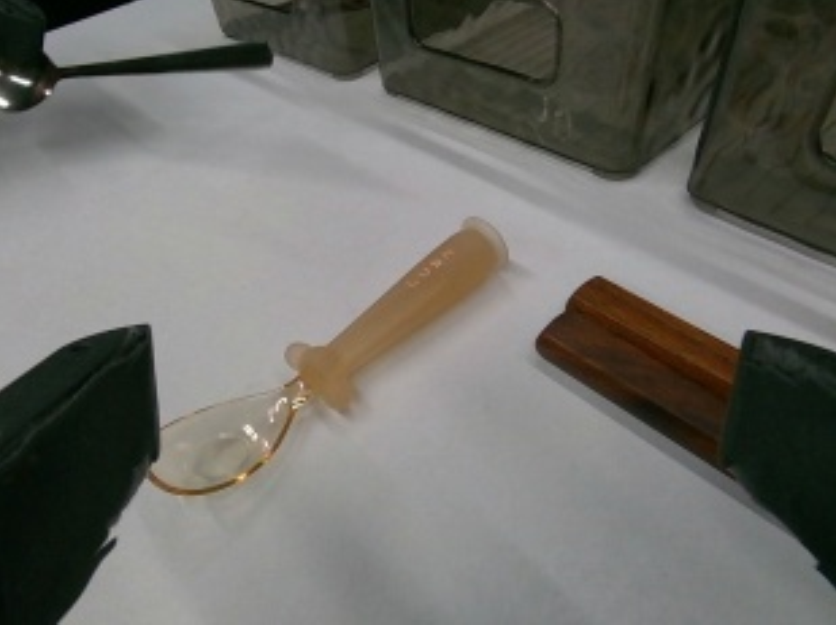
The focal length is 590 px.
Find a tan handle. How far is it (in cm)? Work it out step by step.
Pixel: (447, 274)
Opposite edges: (307, 386), (486, 225)
Size in the image = sqrt((486 - 307)^2 + (386 - 225)^2) = 241 px
Physical size ≈ 8.1 cm
Distance from the camera = focal length * physical size / size in the image = 590 * 8.1 / 241 = 19.8 cm
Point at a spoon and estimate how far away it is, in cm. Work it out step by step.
Pixel: (220, 442)
Opposite edges: (159, 483), (505, 247)
Size in the image = sqrt((505 - 159)^2 + (483 - 247)^2) = 419 px
Physical size ≈ 12.8 cm
Distance from the camera = focal length * physical size / size in the image = 590 * 12.8 / 419 = 18.0 cm
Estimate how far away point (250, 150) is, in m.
0.292
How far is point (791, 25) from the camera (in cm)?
15.9
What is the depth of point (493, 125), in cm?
26.3
